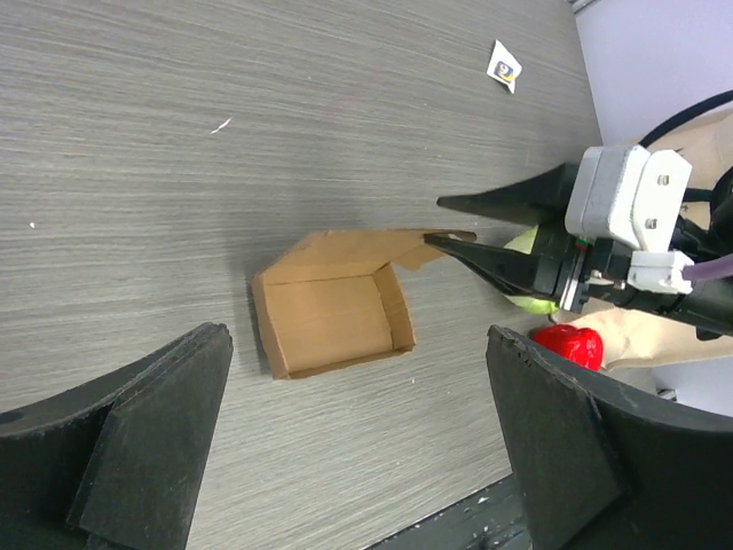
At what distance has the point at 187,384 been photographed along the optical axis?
113 millimetres

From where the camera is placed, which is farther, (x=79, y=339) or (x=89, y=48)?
(x=89, y=48)

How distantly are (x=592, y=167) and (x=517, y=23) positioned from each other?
0.600 m

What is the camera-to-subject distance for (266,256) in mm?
379

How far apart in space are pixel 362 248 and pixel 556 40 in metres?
0.637

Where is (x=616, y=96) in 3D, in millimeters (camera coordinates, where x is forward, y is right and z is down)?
(801, 448, -325)

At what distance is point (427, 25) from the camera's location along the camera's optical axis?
1.826 feet

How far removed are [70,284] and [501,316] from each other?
435 mm

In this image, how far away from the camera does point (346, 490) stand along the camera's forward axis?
0.384 m

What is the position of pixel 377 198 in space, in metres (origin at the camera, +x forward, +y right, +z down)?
(0.461, 0.010, -0.080)

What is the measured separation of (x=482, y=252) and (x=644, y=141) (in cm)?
41.3

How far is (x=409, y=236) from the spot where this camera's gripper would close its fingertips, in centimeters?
19.5

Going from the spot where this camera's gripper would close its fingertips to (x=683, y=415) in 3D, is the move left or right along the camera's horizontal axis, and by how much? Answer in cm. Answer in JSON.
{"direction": "right", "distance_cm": 5.0}

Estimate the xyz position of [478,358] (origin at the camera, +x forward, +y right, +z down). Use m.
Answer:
(0.504, 0.124, 0.090)

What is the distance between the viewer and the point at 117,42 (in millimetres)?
339

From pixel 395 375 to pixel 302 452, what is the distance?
11.6 centimetres

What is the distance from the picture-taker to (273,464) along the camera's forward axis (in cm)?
35.2

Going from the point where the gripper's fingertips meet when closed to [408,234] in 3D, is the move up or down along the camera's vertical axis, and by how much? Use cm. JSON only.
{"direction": "up", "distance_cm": 5.0}

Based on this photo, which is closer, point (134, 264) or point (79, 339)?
point (79, 339)

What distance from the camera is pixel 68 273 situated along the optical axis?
0.969ft

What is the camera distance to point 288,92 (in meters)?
0.420

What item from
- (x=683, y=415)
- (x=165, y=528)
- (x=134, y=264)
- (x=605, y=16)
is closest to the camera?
(x=683, y=415)

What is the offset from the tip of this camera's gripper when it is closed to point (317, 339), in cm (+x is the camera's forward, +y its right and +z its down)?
(23.7, -3.9, 3.5)

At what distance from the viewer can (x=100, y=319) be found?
30.2 cm

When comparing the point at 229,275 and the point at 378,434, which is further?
the point at 378,434

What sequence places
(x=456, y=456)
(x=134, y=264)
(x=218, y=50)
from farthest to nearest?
(x=456, y=456)
(x=218, y=50)
(x=134, y=264)

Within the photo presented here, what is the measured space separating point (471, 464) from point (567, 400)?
423mm
